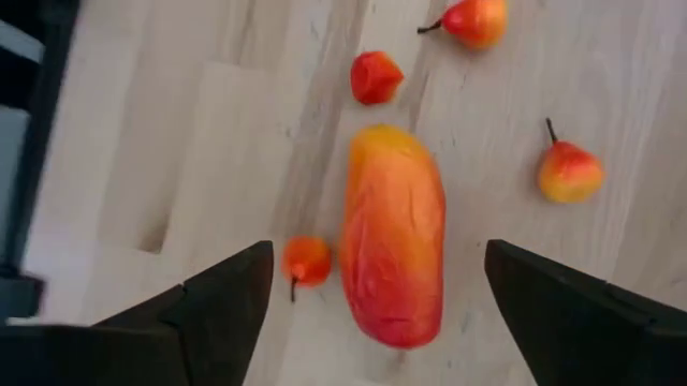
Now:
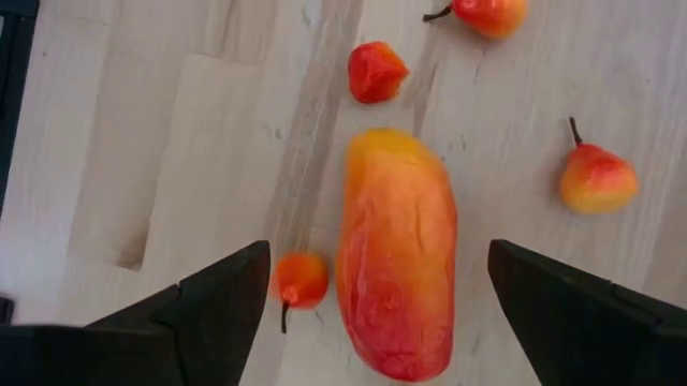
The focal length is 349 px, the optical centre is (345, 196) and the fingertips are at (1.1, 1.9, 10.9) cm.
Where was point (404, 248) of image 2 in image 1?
[399, 228]
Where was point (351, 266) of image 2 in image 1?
[352, 244]
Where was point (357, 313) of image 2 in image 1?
[359, 285]
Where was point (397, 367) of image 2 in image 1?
[393, 332]
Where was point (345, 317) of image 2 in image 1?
[347, 291]
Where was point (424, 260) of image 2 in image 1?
[417, 237]
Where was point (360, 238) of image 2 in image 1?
[360, 219]
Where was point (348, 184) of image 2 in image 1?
[350, 174]
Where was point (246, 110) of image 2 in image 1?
[259, 112]
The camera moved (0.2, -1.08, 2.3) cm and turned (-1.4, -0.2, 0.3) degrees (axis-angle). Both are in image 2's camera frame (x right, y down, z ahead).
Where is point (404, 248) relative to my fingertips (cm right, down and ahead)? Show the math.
In image 1: (399, 228)
Lens distortion: small
With the camera's turn undone = (399, 228) rotated by (1.4, 0.2, -0.3) degrees = (400, 219)
Parallax in y = 219 − 248 = -29 px
Pixels from centre = 219 − 196 = 23 px
Depth = (focal length × move down − pixels from centre × move ahead) / parallax = (349 × (-1.08) − 23 × 2.3) / (-29) = (-376.92 − 52.9) / (-29) = -429.82 / (-29) = 14.8 cm
Right of the camera = (x − centre x) × depth / focal length = (404 − 345) × 14.8 / 349 = 2.5 cm
Down from the camera = (y − centre y) × depth / focal length = (248 − 196) × 14.8 / 349 = 2.2 cm
From the fingertips = (right, down, depth) − fingertips = (2.5, 2.2, 14.8) − (1.1, 1.9, 10.9) = (1.4, 0.3, 3.9) cm
Is that point where the fingertips would close? no
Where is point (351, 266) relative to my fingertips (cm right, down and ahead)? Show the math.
In image 1: (352, 244)
Lens distortion: small
With the camera's turn undone = (352, 244) rotated by (1.4, 0.2, -0.3) degrees = (353, 235)
Parallax in y = 235 − 266 = -31 px
Pixels from centre = 235 − 196 = 39 px
Depth = (focal length × move down − pixels from centre × move ahead) / parallax = (349 × (-1.08) − 39 × 2.3) / (-31) = (-376.92 − 89.7) / (-31) = -466.62 / (-31) = 15.1 cm
Right of the camera = (x − centre x) × depth / focal length = (351 − 345) × 15.1 / 349 = 0.3 cm
Down from the camera = (y − centre y) × depth / focal length = (266 − 196) × 15.1 / 349 = 3.0 cm
From the fingertips = (right, down, depth) − fingertips = (0.3, 3.0, 15.1) − (1.1, 1.9, 10.9) = (-0.8, 1.1, 4.2) cm
Is that point where the fingertips would close? no
